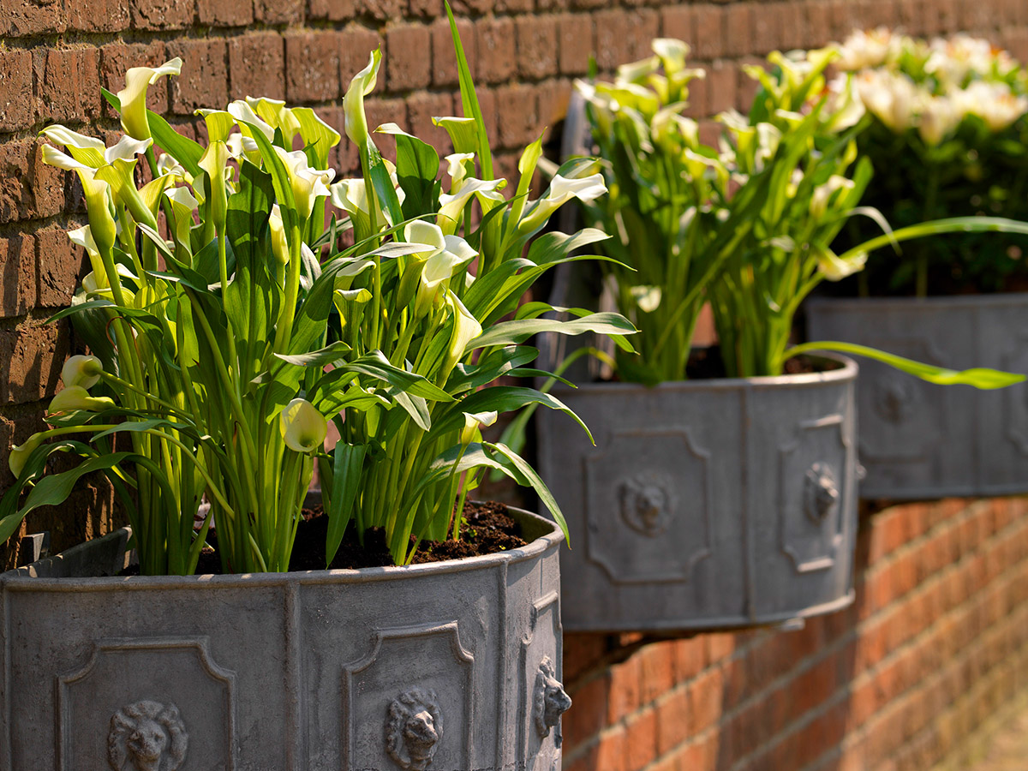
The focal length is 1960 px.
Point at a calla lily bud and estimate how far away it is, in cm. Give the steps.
Pixel: (217, 181)
Edges: (214, 142), (220, 232)
Span in the image = sqrt((220 - 214)^2 + (232 - 142)^2) = 90 px
Actual span: about 7.8 cm
Distance from the camera = focal length * actual span / span in the image = 1960 * 7.8 / 90 = 169.9 cm
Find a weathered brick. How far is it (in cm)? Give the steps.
Pixel: (58, 267)
Edges: (57, 228), (58, 307)
Span in the image = sqrt((58 - 57)^2 + (307 - 228)^2) = 79 px
Actual span: about 7.4 cm
Distance from the camera = focal length * actual span / span in the image = 1960 * 7.4 / 79 = 183.6 cm
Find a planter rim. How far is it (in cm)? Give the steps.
Pixel: (728, 382)
Edges: (555, 391), (857, 368)
Span in the image = sqrt((857 - 555)^2 + (391 - 368)^2) = 303 px
Actual span: about 36.8 cm
Distance from the camera = focal length * actual span / span in the image = 1960 * 36.8 / 303 = 238.0 cm
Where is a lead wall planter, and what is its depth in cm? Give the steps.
Pixel: (705, 502)
Edges: (570, 520), (853, 480)
Span in the image = sqrt((853 - 570)^2 + (520 - 480)^2) = 286 px
Actual span: about 35.2 cm
Distance from the camera = focal length * actual span / span in the image = 1960 * 35.2 / 286 = 241.2 cm
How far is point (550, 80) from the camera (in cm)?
260.3
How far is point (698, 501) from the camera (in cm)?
239.0
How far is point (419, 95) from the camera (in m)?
2.356
